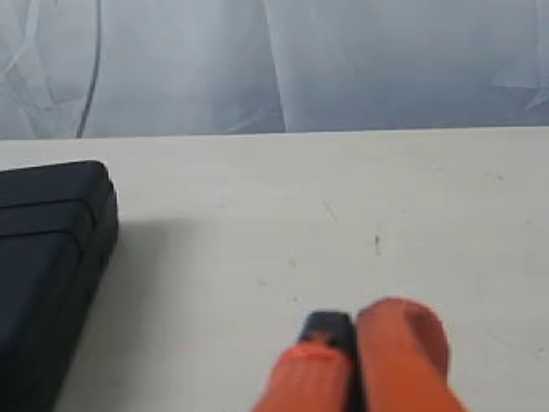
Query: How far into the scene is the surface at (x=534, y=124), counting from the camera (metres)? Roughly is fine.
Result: Depth: 0.74 metres.
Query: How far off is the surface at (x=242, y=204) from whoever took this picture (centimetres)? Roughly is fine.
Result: The camera is 62 centimetres from the surface at (x=242, y=204).
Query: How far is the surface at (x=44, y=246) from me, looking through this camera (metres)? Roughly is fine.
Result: About 0.49 metres from the camera.
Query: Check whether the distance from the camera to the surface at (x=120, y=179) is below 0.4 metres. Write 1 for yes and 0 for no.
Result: 0
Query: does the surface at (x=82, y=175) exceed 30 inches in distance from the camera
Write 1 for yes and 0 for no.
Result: 0
